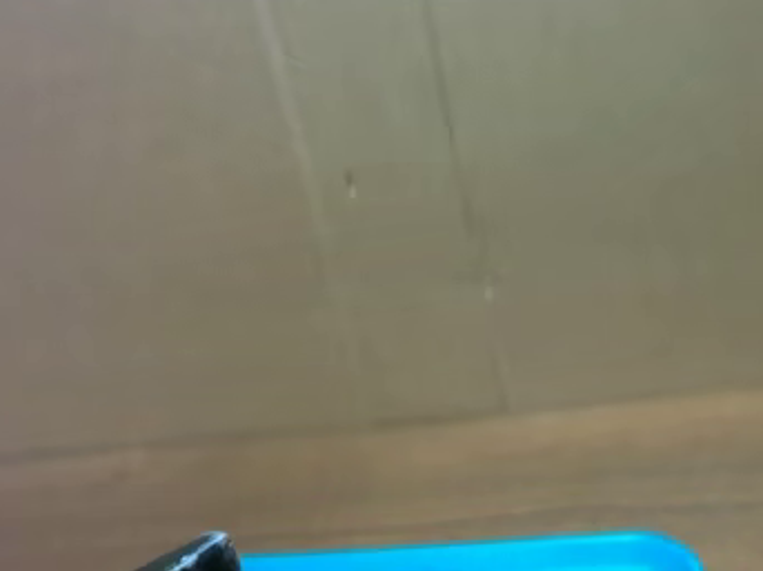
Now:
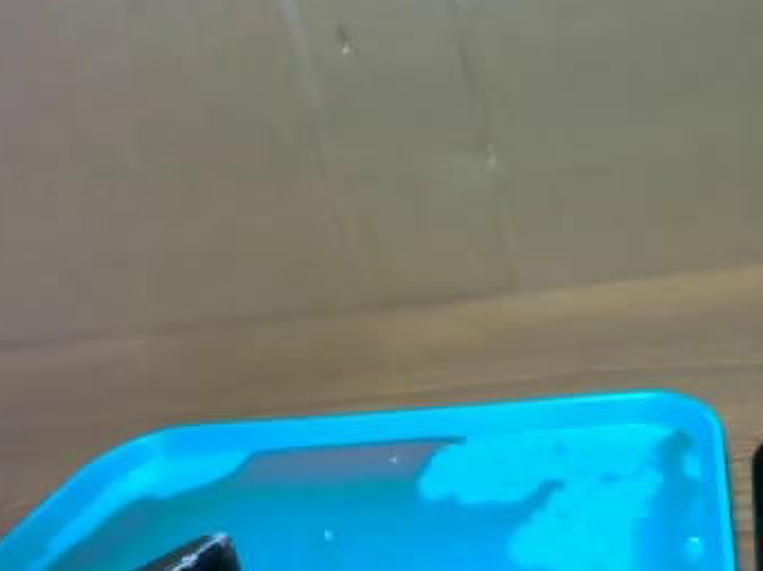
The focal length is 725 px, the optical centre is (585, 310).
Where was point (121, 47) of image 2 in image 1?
[142, 184]
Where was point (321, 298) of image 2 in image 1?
[319, 416]
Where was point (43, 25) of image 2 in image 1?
[70, 163]
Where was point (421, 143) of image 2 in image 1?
[421, 276]
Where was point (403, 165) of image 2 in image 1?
[404, 295]
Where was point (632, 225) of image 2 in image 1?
[619, 353]
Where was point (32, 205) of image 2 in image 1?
[43, 324]
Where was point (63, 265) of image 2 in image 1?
[68, 381]
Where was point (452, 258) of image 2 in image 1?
[448, 381]
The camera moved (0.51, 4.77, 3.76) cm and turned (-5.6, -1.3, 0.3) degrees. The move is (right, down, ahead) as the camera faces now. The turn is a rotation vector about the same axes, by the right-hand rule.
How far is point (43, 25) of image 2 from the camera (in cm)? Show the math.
Same point in image 1: (70, 163)
Lens distortion: too large to triangulate
Depth by eye ≈ 60.5 cm
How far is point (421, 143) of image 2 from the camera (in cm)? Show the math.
Same point in image 1: (421, 276)
Lens distortion: small
Without the rotation = (421, 276) rotated by (5.6, 1.3, -0.3) degrees = (436, 206)
Parallax in y = 206 - 143 = 63 px
Pixels from centre = 206 - 310 = -104 px
Depth = (focal length · move down - pixels from centre · move ahead) / parallax = (725 · 4.77 - (-104) · 3.76) / 63 = (3458.25 - (-391.04)) / 63 = 3849.29 / 63 = 61.1 cm
